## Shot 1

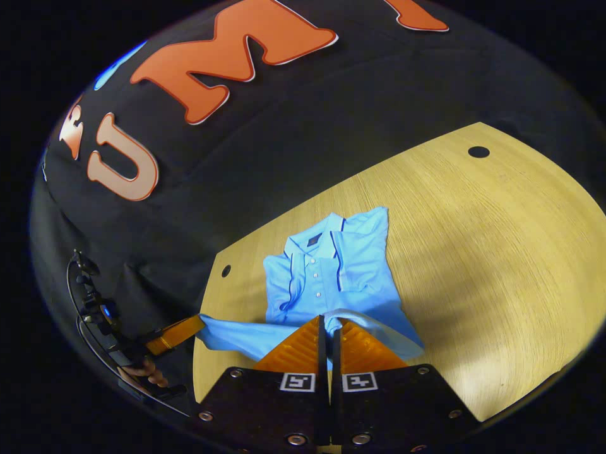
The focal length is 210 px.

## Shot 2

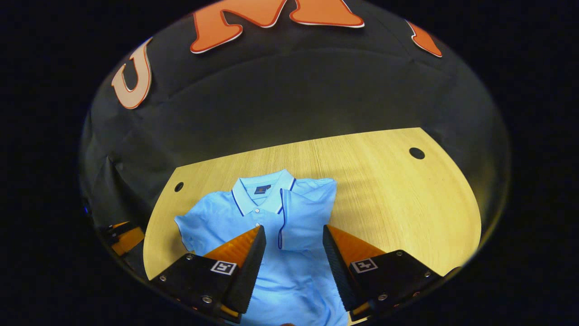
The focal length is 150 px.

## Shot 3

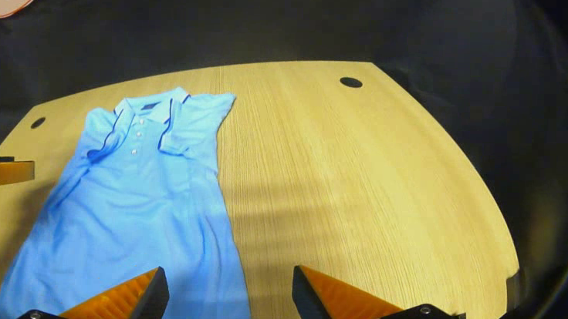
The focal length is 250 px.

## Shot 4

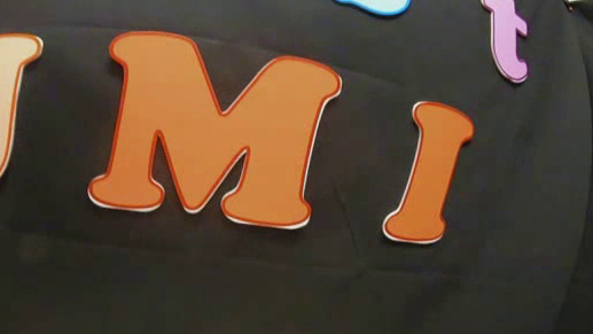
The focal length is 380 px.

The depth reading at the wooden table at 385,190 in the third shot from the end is 10.3 in.
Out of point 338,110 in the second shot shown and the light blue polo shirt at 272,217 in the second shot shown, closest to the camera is the light blue polo shirt at 272,217 in the second shot shown.
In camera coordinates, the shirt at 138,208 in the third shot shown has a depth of 10.3 in.
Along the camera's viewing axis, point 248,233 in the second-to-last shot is 10.1 in out.
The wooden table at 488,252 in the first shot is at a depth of 7.6 in.
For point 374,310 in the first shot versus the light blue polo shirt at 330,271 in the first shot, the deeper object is the light blue polo shirt at 330,271 in the first shot.
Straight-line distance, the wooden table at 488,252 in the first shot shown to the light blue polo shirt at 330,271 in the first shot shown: 10.8 in.
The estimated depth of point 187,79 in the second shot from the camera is 8.3 in.
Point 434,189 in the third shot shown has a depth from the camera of 12.3 in.
